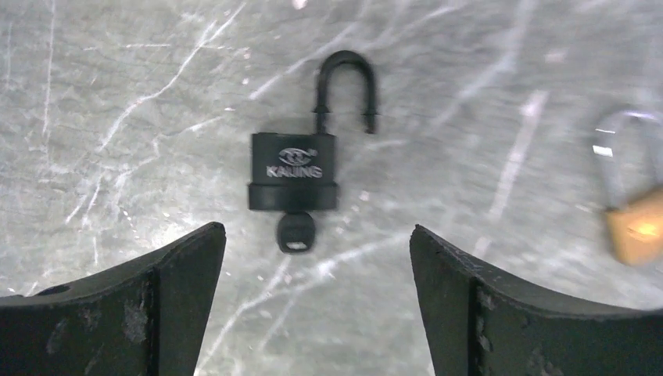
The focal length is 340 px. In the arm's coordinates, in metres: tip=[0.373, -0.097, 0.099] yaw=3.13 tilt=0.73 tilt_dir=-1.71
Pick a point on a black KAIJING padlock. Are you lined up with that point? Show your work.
Black KAIJING padlock: at (293, 187)
Where the gripper would land if it went straight down: (309, 202)
Gap right in the picture: about -0.009 m
Gap up in the picture: about 0.009 m
Picture right, in the arm's axes = (cos(yaw), sin(yaw)) = (cos(3.13), sin(3.13)) = (-1.000, 0.012)
Picture up, in the arm's axes = (-sin(yaw), cos(yaw)) = (-0.012, -1.000)
Move = gap right * picture right + gap up * picture up = -0.009 * (-1.000, 0.012) + 0.009 * (-0.012, -1.000) = (0.009, -0.009) m
Goal = tip + move = (0.373, -0.097) + (0.009, -0.009) = (0.382, -0.106) m
Distance to move = sqrt(0.009^2 + (-0.009)^2) = 0.013 m
Lined up (within 0.02 m)? 0.013 < 0.02, so yes
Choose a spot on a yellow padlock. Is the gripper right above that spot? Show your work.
Yellow padlock: at (634, 218)
Where the gripper would land if it went straight down: (309, 202)
Gap right in the picture: about 0.244 m
Gap up in the picture: about -0.016 m
Picture right, in the arm's axes = (cos(yaw), sin(yaw)) = (cos(3.13), sin(3.13)) = (-1.000, 0.012)
Picture up, in the arm's axes = (-sin(yaw), cos(yaw)) = (-0.012, -1.000)
Move = gap right * picture right + gap up * picture up = 0.244 * (-1.000, 0.012) + (-0.016) * (-0.012, -1.000) = (-0.244, 0.019) m
Goal = tip + move = (0.373, -0.097) + (-0.244, 0.019) = (0.129, -0.078) m
Distance to move = sqrt((-0.244)^2 + 0.019^2) = 0.245 m
Lined up (within 0.02 m)? 0.245 >= 0.02, so no
